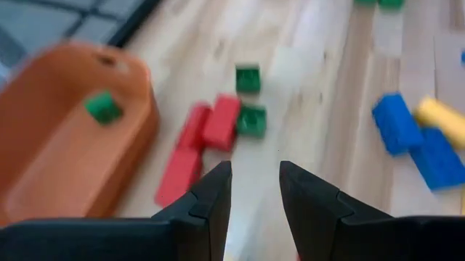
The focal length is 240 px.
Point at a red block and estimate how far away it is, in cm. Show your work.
Position in the image: (217, 124)
Edge pixels: (215, 148), (229, 95)
Size in pixels = √((229 - 215)² + (148 - 95)²) = 55 px
True size ≈ 6.6 cm
Depth = focal length · true size / size in pixels = 240 · 6.6 / 55 = 28.8 cm
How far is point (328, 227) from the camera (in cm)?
6.2
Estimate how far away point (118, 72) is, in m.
0.285
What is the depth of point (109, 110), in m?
0.289
